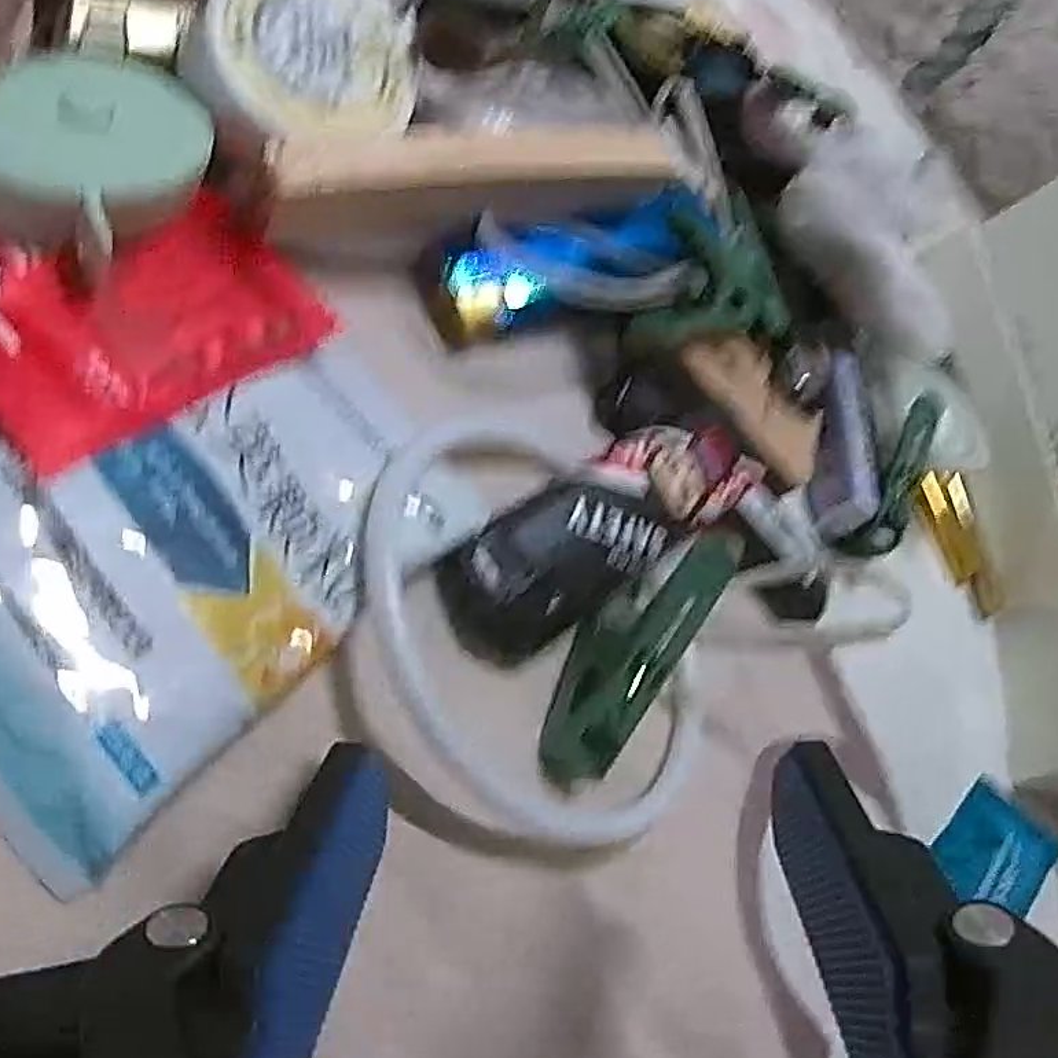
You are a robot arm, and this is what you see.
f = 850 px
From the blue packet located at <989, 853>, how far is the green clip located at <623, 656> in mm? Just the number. 123
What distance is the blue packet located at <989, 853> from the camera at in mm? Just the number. 191
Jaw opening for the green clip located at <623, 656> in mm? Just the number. 19
